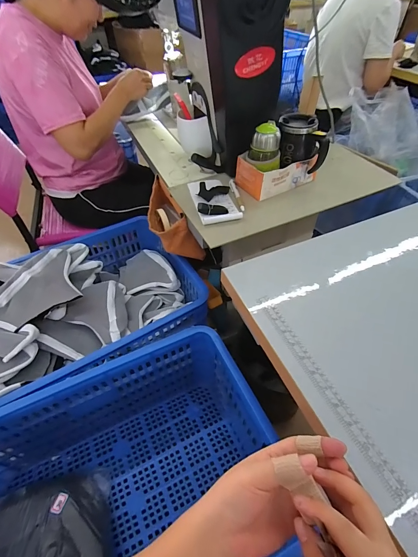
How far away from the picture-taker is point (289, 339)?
0.462 metres

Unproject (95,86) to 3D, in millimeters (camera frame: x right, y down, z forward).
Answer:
(-380, -643, 959)

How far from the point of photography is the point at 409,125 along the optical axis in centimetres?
132.1

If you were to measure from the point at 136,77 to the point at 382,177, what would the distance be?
2.531ft

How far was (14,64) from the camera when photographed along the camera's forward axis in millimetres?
706

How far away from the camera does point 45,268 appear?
751 mm

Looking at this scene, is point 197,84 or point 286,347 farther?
point 197,84

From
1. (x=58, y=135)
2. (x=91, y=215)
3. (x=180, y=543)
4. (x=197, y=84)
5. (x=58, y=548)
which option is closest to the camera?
(x=180, y=543)

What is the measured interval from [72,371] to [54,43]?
0.845 m

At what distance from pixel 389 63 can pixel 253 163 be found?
45.58 inches

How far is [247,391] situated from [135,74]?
0.941 metres

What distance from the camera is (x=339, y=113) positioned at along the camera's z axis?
4.488 ft

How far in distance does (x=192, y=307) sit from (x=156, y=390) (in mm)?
245

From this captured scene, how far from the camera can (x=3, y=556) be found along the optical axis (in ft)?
1.807

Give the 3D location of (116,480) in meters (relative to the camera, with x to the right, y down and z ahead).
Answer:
(-0.224, 0.491, 0.698)

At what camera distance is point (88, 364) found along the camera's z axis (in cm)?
61.7

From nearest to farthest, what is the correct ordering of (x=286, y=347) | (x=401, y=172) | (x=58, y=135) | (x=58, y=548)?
(x=286, y=347)
(x=58, y=548)
(x=58, y=135)
(x=401, y=172)

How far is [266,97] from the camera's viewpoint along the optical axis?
62.2cm

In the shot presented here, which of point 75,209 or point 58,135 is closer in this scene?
point 58,135

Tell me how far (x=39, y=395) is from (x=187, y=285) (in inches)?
17.12

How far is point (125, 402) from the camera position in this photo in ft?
2.341

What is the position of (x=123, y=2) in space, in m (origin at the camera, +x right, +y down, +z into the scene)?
(-0.136, -0.438, 0.455)

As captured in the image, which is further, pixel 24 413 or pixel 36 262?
pixel 36 262
